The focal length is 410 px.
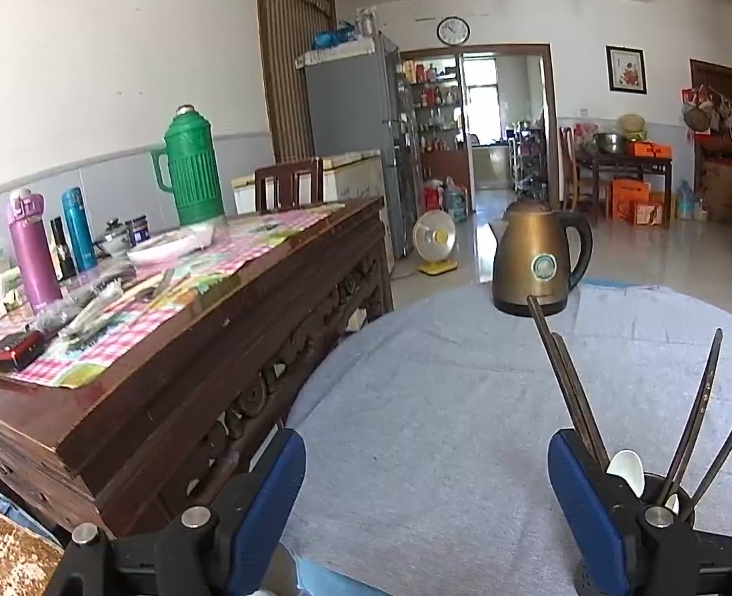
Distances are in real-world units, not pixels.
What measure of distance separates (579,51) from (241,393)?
16.181 feet

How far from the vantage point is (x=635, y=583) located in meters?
0.05

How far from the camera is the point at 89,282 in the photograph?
590 millimetres

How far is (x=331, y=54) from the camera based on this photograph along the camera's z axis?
107.29 inches

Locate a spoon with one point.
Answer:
(625, 468)

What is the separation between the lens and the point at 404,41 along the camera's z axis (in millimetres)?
4089

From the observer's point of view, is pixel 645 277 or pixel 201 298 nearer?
pixel 201 298

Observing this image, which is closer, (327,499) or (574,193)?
(327,499)

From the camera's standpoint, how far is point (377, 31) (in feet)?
8.72

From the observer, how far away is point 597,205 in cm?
371.5

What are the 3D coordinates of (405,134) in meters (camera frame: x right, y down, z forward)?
(0.307, -1.435, 3.381)

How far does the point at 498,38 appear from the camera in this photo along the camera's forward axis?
3797 mm

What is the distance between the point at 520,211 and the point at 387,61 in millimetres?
2705

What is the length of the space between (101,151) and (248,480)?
1620mm

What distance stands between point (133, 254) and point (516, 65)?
4.76m

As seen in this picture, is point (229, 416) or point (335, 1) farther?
point (335, 1)

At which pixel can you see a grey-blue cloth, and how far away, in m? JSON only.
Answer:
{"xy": [458, 391], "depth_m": 0.555}

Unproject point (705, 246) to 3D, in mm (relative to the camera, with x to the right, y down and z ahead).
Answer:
(2984, -534, 2701)

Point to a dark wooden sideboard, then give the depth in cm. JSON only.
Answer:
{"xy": [178, 351], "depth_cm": 38.0}

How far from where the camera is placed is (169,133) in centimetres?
88.7
